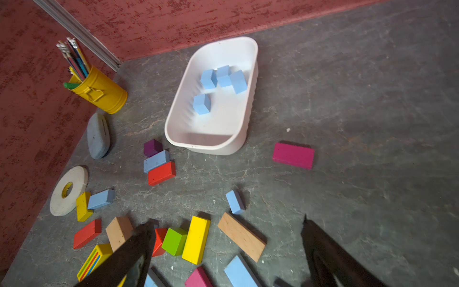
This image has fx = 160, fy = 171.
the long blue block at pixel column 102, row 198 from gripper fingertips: 0.409 m
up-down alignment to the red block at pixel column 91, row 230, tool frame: 0.232 m down
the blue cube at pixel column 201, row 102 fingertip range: 0.299 m
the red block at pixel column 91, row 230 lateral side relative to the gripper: left
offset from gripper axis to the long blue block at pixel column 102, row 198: 0.290 m to the left; 0.192 m down
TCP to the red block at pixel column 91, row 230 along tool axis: 0.167 m
